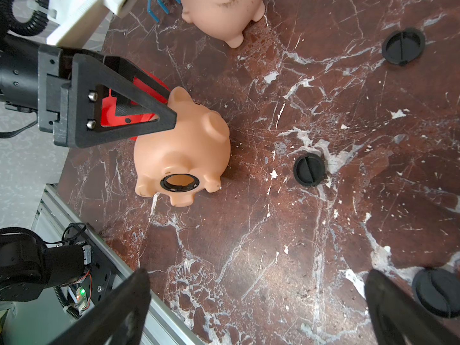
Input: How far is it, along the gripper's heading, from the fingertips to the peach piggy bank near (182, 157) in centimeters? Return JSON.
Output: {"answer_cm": 13.7}
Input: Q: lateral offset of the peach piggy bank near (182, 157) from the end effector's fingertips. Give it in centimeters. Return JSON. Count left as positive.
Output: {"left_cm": 7.8}
